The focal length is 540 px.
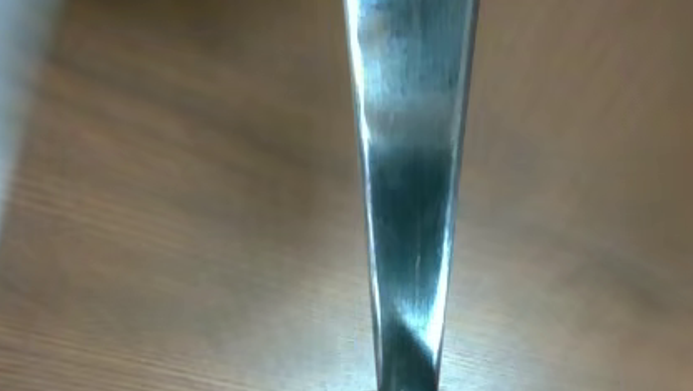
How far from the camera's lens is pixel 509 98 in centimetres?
18.9

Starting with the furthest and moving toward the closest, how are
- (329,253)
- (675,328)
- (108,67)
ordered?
(675,328) > (329,253) > (108,67)

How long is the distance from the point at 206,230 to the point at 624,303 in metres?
0.168

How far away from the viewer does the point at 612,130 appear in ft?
0.647

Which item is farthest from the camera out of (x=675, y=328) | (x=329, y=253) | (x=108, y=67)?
(x=675, y=328)

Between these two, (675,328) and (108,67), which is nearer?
(108,67)

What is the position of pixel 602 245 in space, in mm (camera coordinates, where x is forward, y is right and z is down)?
(206, 103, 20)

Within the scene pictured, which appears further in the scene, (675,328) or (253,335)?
(675,328)

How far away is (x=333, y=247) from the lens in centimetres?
19.0

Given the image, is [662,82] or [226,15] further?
[662,82]

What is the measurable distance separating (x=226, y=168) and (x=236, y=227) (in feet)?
0.065

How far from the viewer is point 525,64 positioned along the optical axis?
0.188 metres

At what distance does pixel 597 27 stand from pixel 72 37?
0.172 metres

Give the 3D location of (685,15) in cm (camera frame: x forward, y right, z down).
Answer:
(19.3, 12.7, -6.8)

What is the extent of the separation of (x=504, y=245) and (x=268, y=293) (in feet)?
0.291

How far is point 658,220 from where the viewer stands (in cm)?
20.8

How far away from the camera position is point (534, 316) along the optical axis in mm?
207

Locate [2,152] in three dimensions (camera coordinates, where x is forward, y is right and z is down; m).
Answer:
(0.170, -0.101, -0.012)

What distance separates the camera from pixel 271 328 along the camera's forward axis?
0.632 ft

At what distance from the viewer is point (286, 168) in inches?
7.21

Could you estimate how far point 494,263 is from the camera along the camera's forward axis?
0.200m

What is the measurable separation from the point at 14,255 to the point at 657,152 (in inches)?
9.02

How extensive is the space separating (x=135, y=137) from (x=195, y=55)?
0.031 metres
